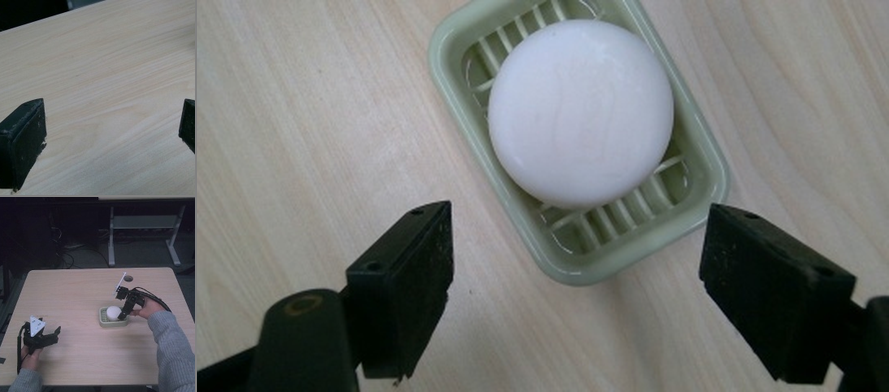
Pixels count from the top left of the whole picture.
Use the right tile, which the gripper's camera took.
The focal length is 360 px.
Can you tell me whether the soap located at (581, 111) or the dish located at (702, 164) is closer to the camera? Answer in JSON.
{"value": "soap"}
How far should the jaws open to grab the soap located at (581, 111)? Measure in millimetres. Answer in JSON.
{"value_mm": 63}
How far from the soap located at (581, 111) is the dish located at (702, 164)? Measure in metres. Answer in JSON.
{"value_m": 0.062}
